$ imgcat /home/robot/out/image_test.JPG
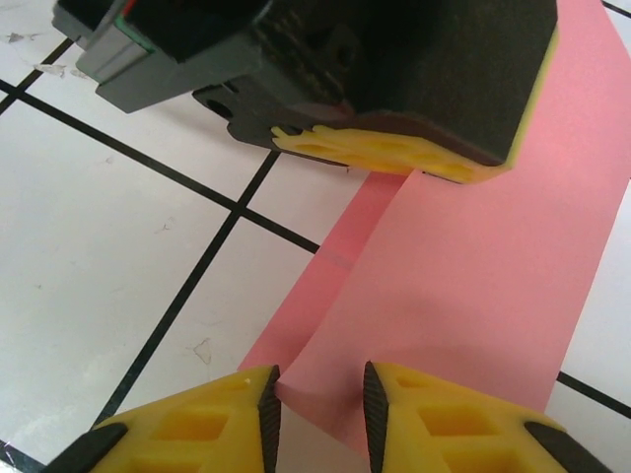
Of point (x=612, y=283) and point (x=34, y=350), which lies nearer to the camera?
point (x=34, y=350)
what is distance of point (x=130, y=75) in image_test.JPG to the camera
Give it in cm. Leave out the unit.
7.4
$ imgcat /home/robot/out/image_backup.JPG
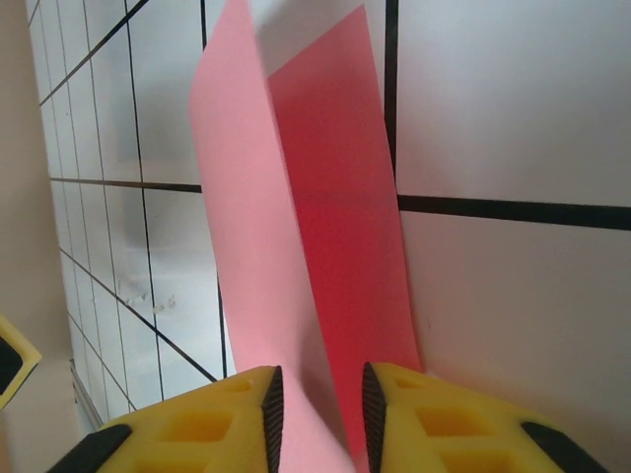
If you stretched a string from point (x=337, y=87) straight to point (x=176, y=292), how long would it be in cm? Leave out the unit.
16.4
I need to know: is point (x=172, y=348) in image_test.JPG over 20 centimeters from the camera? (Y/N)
N.
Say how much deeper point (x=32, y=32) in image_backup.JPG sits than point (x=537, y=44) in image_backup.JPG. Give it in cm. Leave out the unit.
42.0
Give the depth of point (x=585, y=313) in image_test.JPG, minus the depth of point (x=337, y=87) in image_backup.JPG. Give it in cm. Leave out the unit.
3.8
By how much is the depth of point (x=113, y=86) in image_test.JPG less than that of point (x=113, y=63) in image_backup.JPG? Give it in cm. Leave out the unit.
17.9
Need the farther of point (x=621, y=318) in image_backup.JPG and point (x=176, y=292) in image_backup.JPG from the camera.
point (x=176, y=292) in image_backup.JPG
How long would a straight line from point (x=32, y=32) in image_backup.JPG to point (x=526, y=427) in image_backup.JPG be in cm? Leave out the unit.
65.5
